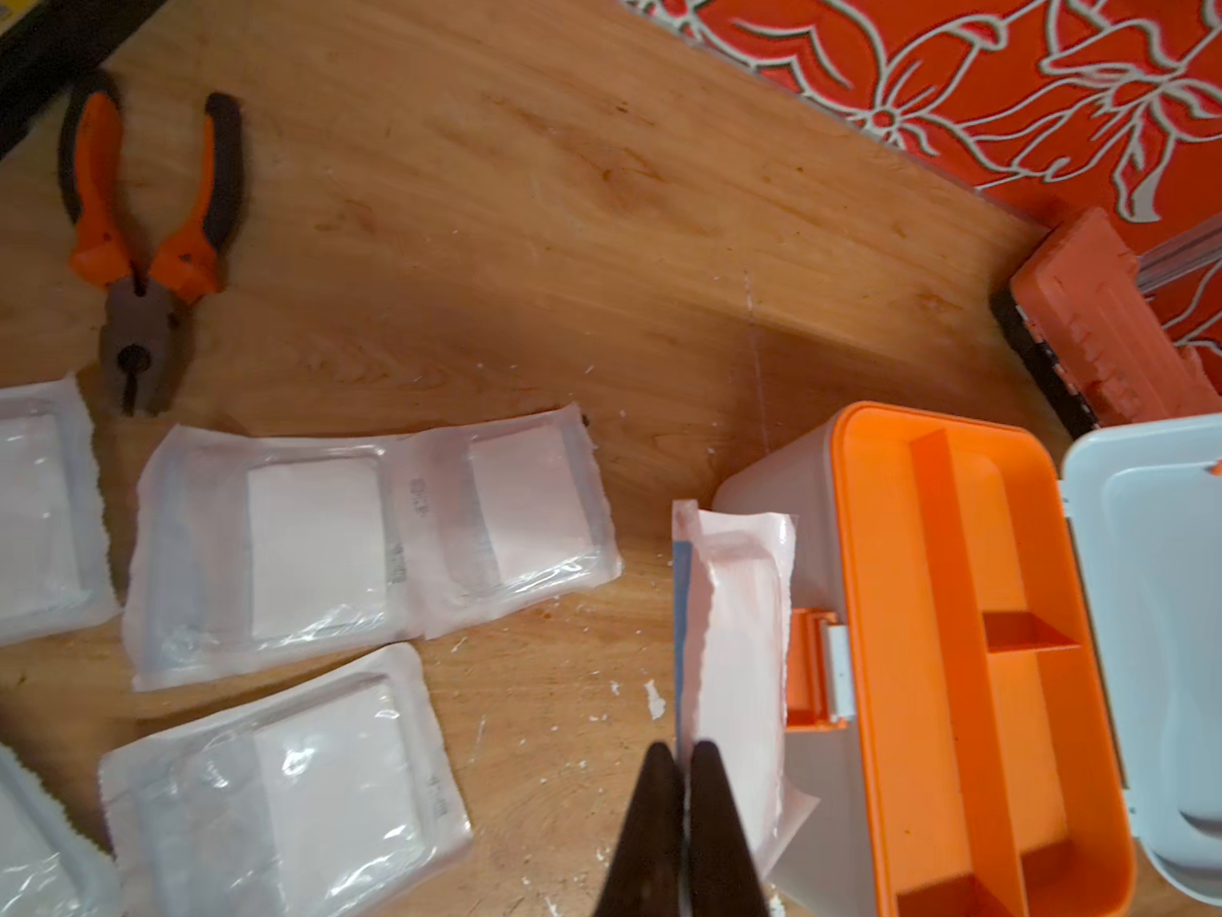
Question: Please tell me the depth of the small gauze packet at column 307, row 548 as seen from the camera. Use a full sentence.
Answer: The scene depth at the small gauze packet at column 307, row 548 is 247 millimetres.

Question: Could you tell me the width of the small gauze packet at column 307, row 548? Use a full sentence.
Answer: Edge to edge, the small gauze packet at column 307, row 548 spans 95 millimetres.

